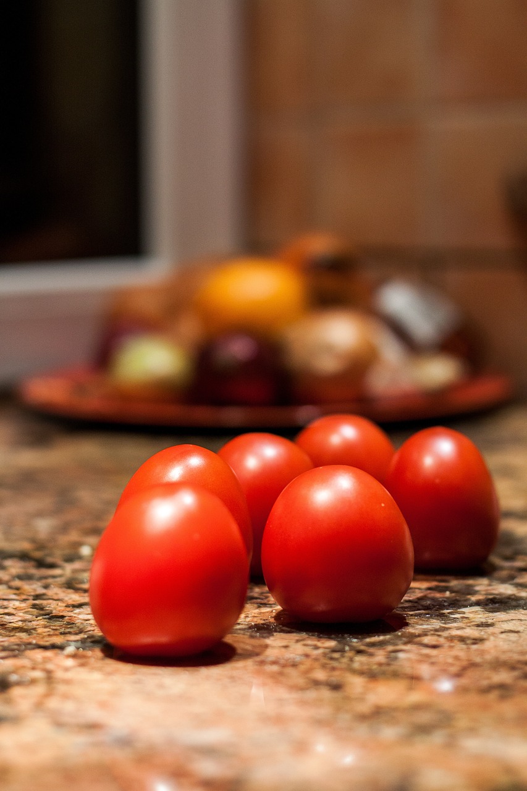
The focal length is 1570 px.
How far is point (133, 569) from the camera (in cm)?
51.0
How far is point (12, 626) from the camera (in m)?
0.556
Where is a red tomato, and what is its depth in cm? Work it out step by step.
Location: (168, 572)
Opposite edges: (140, 654), (199, 486)
Size in pixels = √((199 - 140)² + (654 - 486)²) = 178 px
Physical size ≈ 5.8 cm
Depth = focal length · physical size / size in pixels = 1570 · 5.8 / 178 = 51.2 cm
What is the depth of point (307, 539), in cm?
53.6
